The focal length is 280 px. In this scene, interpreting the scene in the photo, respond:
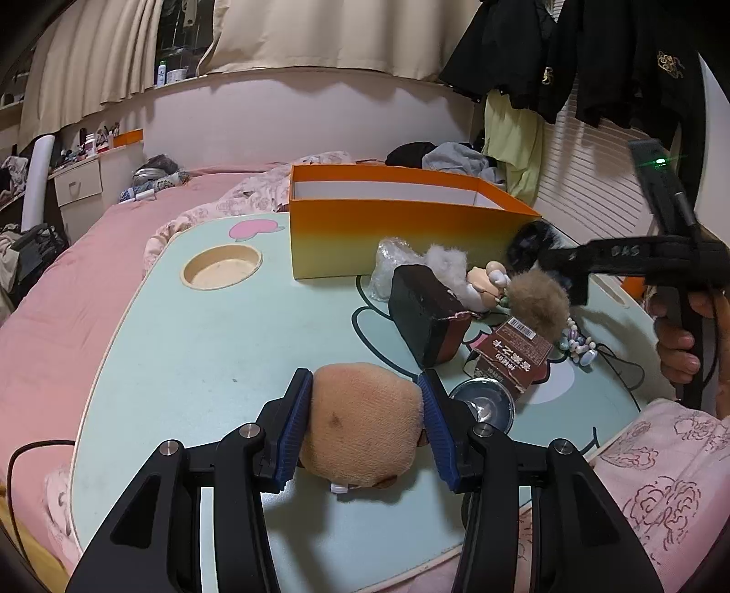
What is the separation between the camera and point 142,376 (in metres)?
0.132

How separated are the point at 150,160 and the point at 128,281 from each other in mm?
1079

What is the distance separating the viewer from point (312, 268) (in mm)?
220

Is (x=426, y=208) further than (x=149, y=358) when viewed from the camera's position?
Yes

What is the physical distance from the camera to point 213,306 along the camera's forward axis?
0.190 meters

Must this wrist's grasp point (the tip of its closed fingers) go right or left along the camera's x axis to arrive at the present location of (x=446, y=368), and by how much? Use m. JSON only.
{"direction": "right", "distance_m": 0.051}

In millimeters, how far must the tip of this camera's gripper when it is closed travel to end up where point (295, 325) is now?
73

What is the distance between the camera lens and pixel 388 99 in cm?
116.6

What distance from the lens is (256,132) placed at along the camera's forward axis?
117.0 centimetres

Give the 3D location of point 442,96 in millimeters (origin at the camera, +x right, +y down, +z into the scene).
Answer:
(435, -1137, 1176)

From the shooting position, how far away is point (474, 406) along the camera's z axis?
128 millimetres

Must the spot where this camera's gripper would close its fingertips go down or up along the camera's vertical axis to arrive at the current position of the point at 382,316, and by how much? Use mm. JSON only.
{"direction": "up", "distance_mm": 26}

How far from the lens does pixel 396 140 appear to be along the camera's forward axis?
4.320 feet

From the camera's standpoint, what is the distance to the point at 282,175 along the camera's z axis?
3.169 ft

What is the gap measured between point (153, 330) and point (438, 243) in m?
0.237

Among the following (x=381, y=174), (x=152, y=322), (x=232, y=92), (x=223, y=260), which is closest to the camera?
(x=152, y=322)

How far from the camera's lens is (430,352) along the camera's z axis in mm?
153

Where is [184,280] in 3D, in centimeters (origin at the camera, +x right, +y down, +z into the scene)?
(-15.8, -2.2, 21.1)

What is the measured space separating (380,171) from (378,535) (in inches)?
12.94

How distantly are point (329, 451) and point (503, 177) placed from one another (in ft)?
4.361

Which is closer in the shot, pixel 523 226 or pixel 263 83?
pixel 523 226

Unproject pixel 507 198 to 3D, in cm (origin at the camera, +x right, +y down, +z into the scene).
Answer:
(16.8, -12.4, 27.9)

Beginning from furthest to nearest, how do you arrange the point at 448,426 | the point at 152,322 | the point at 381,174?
the point at 381,174, the point at 152,322, the point at 448,426

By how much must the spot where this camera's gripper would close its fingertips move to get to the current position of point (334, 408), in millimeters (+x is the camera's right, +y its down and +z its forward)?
(-10, 3, -31)

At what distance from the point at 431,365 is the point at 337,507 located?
3.77 inches

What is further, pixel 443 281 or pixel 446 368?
pixel 443 281

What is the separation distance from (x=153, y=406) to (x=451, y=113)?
1707 millimetres
